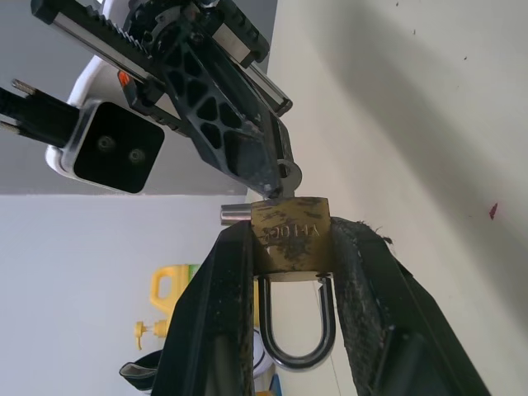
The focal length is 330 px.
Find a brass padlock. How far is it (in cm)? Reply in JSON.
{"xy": [292, 228], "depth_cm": 9.5}
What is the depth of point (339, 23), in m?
0.29
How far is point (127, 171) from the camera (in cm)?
16.6
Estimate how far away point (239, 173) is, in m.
0.11
